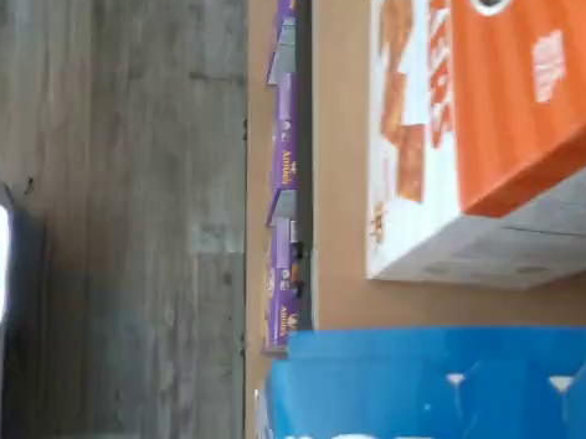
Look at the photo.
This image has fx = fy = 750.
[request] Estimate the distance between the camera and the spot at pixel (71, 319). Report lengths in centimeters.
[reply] about 102.1 cm
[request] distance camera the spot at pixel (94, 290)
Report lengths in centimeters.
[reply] about 103.4 cm
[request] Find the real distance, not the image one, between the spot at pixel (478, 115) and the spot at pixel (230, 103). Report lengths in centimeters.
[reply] about 94.4 cm
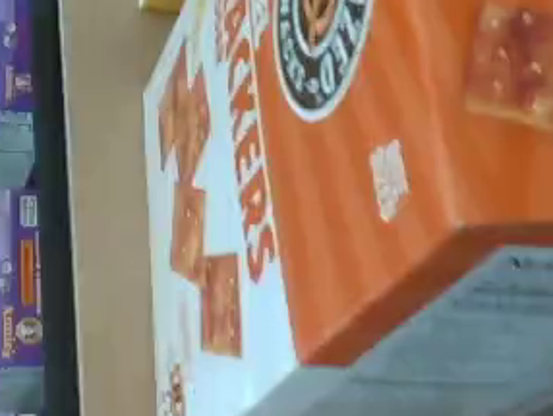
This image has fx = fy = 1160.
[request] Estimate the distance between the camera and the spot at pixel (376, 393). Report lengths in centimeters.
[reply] about 27.9 cm
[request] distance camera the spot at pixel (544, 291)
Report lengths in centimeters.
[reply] about 21.7 cm
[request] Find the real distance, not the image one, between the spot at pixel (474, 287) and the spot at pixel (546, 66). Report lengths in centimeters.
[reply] about 4.2 cm
